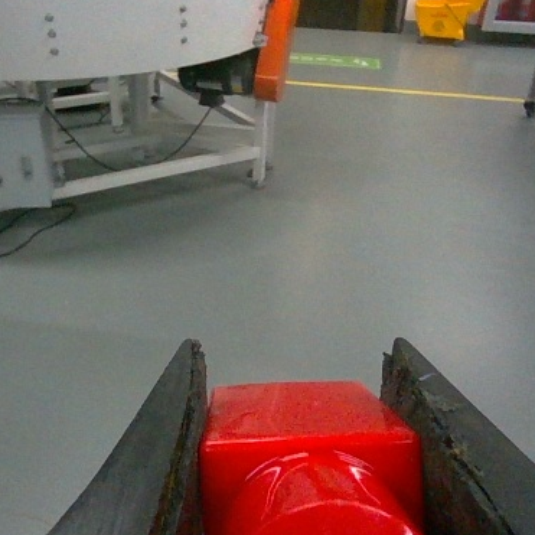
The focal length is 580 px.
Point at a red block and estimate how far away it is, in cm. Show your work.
Pixel: (309, 463)
Endpoints: (201, 480), (421, 480)
Size in pixels = 421 - 201 = 220 px
True size ≈ 3.1 cm
Distance from the camera = focal length * true size / size in pixels = 580 * 3.1 / 220 = 8.2 cm
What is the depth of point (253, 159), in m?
2.390
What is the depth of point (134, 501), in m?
0.065
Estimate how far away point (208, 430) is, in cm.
8.3
